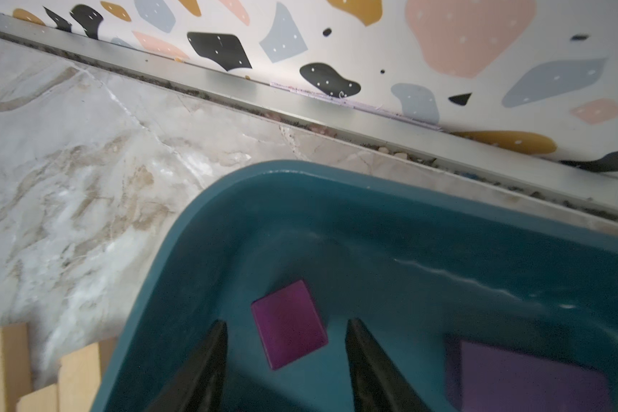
**Vertically, in the gripper's view, how far is the storage bin located at (358, 220) from the jaws' center line in millimetres? Just the number. Positive means up.**
+22

**Would a move to the left bring the gripper in line with the storage bin located at (358, 220)? (yes/no)**
no

**Forward gap along the tool axis between gripper tips and the storage bin located at (358, 220) in millimetres? Just the number.**
41

